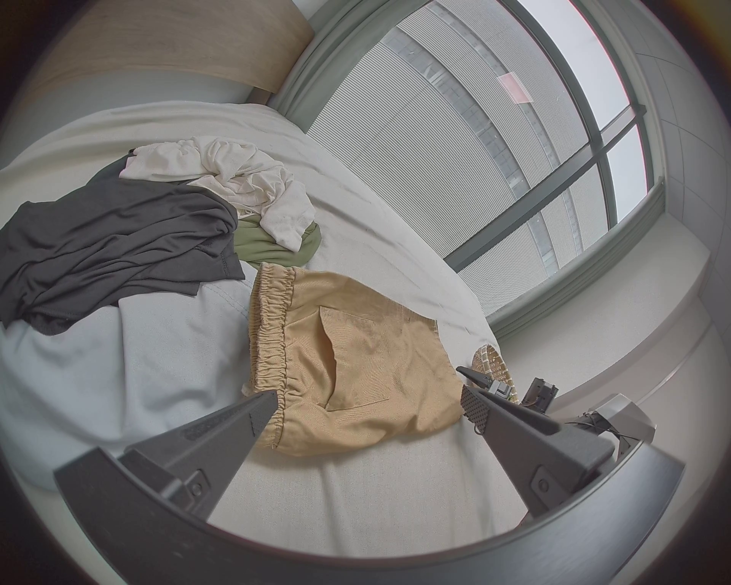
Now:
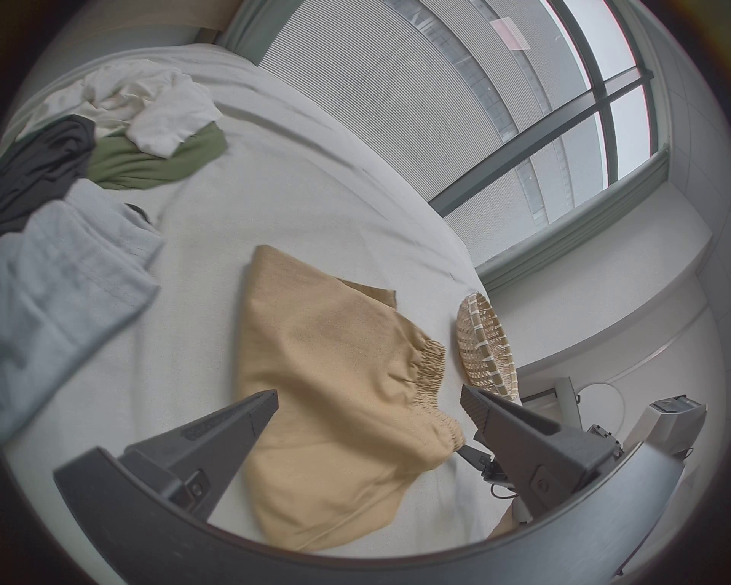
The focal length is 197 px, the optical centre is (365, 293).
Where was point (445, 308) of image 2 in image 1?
[462, 357]
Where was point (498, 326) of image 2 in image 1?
[505, 370]
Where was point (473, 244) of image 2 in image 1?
[486, 295]
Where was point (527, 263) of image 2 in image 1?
[536, 310]
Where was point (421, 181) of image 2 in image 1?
[437, 237]
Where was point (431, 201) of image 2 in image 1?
[447, 257]
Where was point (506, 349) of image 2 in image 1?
[512, 389]
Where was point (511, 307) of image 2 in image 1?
[521, 353]
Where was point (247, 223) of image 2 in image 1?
hidden
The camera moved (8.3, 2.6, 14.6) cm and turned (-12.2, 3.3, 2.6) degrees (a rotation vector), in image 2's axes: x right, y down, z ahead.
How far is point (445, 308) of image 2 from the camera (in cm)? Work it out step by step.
Same point in image 1: (462, 357)
Lens distortion: too large to triangulate
Depth ≈ 46.3 cm
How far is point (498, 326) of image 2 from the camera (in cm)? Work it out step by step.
Same point in image 1: (505, 370)
Lens distortion: too large to triangulate
Depth ≈ 50.9 cm
